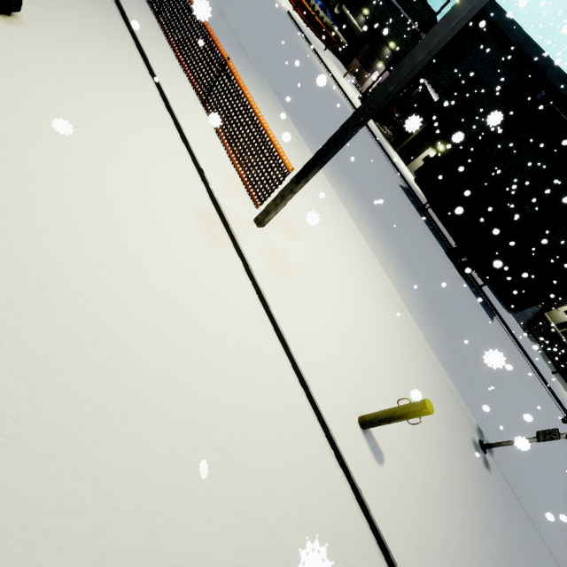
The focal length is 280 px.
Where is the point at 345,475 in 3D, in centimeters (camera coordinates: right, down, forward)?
(88, 270, 399)

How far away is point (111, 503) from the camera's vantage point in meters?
2.30

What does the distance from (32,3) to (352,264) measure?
25.2ft

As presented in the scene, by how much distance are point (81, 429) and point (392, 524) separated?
13.5 feet

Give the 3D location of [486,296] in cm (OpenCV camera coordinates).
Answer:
(1415, 89, 1973)

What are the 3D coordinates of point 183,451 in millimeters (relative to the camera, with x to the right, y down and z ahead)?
(-997, 1679, 2836)

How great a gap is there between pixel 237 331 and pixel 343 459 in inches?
91.5

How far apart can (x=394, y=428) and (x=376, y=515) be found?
5.07 feet

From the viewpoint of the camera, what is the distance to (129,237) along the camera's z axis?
11.9ft

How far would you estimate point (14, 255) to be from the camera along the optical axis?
8.92 feet

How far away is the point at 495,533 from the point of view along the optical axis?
5531 millimetres

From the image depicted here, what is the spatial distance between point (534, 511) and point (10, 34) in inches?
596

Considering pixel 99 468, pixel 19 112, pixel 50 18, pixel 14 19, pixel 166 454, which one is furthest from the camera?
pixel 50 18

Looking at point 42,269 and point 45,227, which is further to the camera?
point 45,227

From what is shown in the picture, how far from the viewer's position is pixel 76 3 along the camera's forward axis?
5.43 meters

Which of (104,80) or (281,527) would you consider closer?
(281,527)

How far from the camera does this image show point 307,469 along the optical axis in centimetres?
365

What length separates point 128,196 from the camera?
3938 millimetres

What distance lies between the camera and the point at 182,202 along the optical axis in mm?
4590

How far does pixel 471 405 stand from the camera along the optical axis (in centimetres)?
871

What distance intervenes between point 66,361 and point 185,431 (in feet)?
4.30

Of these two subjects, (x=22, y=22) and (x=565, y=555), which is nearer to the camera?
(x=22, y=22)

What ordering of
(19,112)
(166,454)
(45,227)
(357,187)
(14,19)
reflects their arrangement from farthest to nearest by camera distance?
(357,187) → (14,19) → (19,112) → (45,227) → (166,454)
